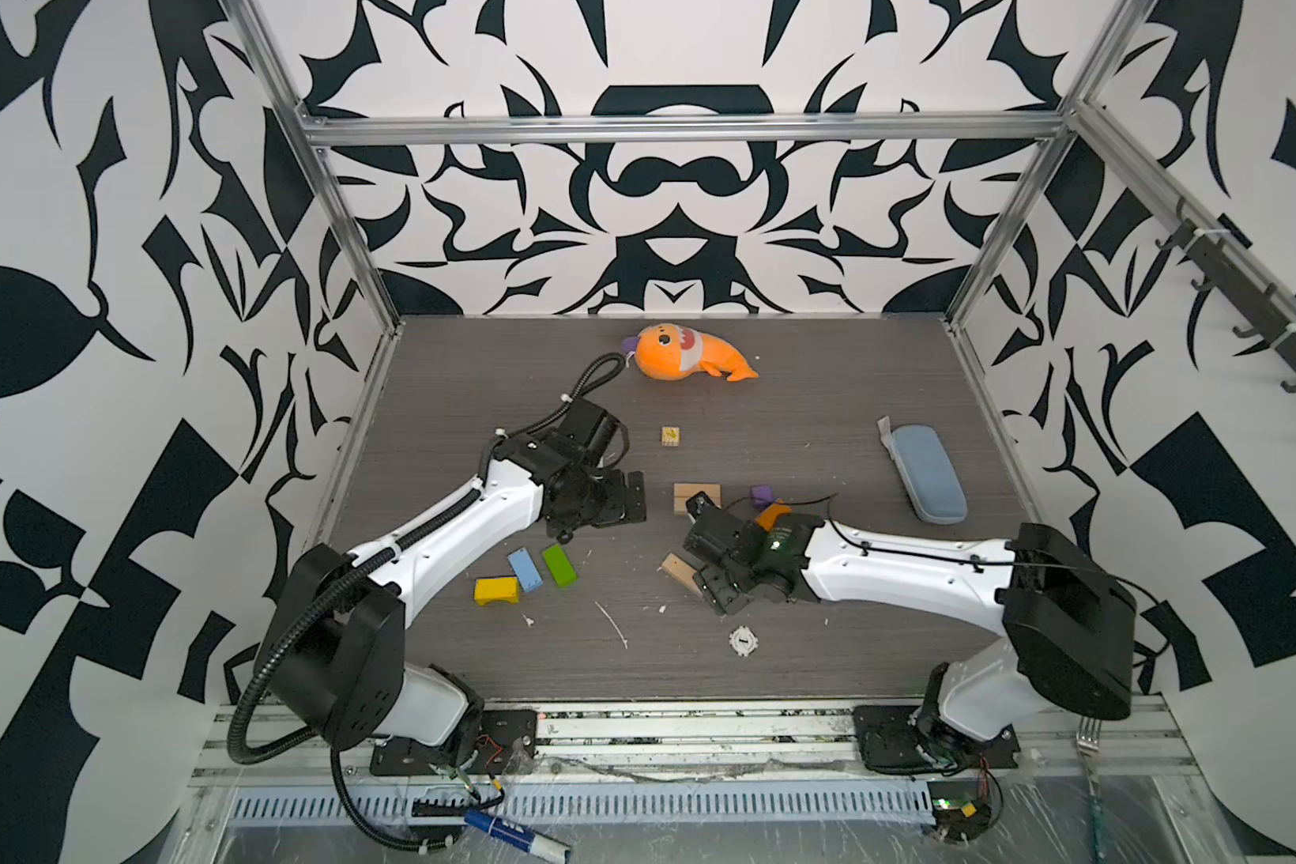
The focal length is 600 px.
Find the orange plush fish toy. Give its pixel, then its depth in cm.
(660, 352), 107.3 cm
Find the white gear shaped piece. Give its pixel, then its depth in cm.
(743, 639), 83.3 cm
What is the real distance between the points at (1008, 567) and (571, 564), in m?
0.60
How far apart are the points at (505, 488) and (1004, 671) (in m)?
0.48
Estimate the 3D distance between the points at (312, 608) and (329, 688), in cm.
6.6
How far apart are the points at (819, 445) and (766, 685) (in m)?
0.41
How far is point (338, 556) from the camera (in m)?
0.45
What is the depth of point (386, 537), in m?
0.48
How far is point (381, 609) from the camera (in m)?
0.42
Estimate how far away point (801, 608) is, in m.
0.86
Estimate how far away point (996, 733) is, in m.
0.61
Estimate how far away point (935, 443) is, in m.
1.01
